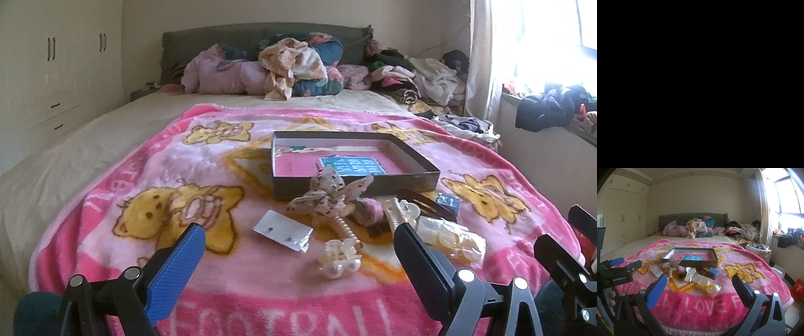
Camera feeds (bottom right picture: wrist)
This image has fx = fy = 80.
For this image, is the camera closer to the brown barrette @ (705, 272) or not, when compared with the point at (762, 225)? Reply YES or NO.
YES
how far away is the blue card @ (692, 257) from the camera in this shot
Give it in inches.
19.5 inches
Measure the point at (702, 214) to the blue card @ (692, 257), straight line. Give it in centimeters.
200.7 centimeters
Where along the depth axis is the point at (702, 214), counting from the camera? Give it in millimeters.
2131 millimeters
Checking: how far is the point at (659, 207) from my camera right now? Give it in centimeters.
222.2 centimeters
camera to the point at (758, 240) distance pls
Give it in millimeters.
1461 millimeters
